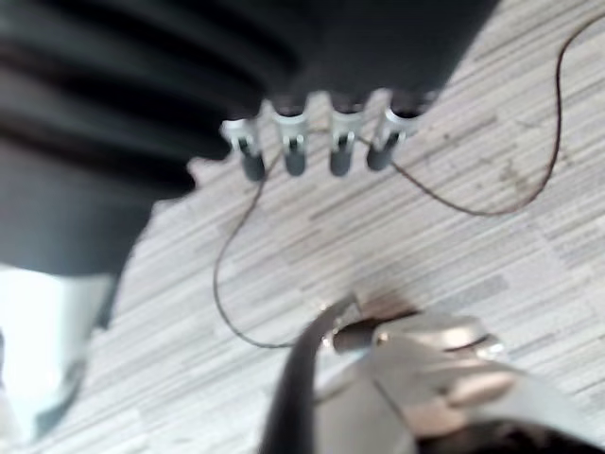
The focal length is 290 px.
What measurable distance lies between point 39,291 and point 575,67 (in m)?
0.925

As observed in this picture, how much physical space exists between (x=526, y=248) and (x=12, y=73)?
0.714 metres

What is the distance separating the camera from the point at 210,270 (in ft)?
2.309

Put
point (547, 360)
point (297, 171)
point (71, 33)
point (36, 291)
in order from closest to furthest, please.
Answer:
point (71, 33)
point (36, 291)
point (297, 171)
point (547, 360)

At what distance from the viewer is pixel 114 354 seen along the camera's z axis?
0.731 m

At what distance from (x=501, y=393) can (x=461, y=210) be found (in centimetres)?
53.1

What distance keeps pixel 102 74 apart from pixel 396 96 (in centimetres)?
9.4

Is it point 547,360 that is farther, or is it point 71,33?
point 547,360

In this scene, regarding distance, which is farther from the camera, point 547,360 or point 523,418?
point 547,360

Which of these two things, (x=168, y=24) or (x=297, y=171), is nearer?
(x=168, y=24)

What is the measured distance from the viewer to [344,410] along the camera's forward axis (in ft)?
0.453

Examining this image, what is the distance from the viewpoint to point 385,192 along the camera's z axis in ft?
2.058

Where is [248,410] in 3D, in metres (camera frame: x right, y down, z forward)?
(-0.100, 0.374, 0.612)

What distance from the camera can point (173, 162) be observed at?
11.4 cm

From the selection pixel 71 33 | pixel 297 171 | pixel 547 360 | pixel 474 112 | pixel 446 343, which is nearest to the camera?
pixel 71 33

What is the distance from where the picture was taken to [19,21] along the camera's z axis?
6.7cm

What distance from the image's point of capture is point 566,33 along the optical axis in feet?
1.939

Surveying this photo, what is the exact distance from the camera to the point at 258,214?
0.696 metres

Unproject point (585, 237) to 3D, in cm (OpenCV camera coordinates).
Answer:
(55.7, 0.2, 53.3)

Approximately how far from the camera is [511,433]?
114 mm

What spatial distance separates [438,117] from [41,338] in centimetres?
73.1

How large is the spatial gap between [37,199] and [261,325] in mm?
583

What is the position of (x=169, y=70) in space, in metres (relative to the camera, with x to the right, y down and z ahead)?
(-0.037, -0.050, 0.085)
